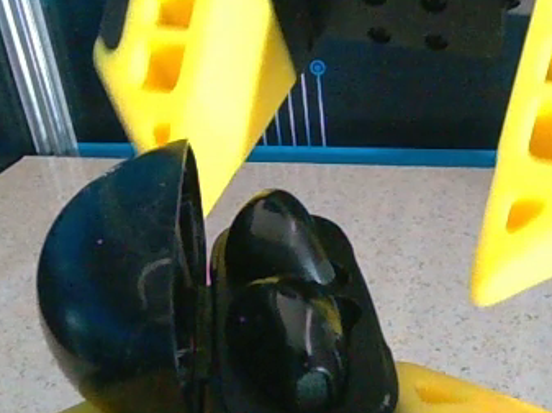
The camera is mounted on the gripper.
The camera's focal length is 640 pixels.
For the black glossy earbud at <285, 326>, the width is 1.3 cm.
